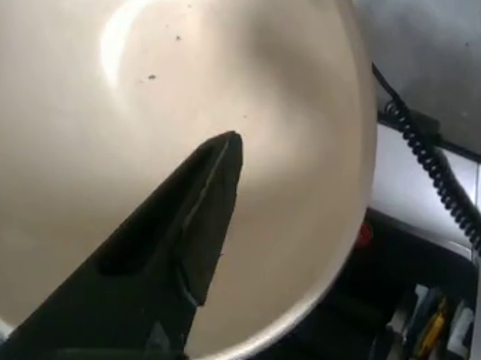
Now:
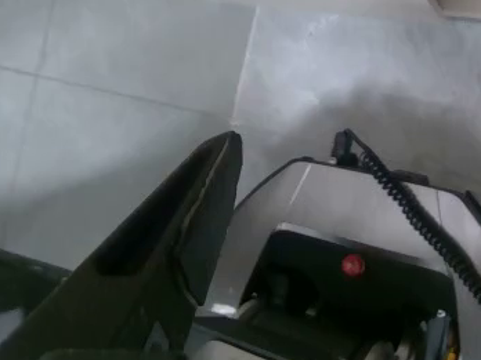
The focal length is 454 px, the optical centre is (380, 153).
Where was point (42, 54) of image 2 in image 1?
out of view
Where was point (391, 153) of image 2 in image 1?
[400, 83]
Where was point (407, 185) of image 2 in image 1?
[440, 150]
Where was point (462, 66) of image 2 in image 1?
out of view
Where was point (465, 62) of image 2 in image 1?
out of view
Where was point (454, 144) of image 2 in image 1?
[472, 84]
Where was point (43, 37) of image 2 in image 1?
out of view
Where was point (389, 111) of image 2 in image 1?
[401, 30]
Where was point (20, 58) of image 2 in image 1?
out of view
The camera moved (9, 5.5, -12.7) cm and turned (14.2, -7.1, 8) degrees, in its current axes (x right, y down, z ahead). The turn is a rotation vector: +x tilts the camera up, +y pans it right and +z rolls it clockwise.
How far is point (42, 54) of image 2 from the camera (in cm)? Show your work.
Same point in image 1: out of view, so can't triangulate
Estimated depth ≈ 59.1 cm
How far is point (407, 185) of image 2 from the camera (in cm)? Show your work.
Same point in image 1: (440, 150)
Lens distortion: small
Without the rotation = (440, 150) rotated by (-14.2, 7.1, -8) degrees = (508, 253)
Parallax in x = 508 − 407 = 101 px
Pixels from centre = 508 − 380 = 128 px
Depth = (focal length × move right − pixels from centre × move ahead) / parallax = (454 × 9 − 128 × (-12.7)) / 101 = (4086 − (-1625.6)) / 101 = 5711.6 / 101 = 56.6 cm
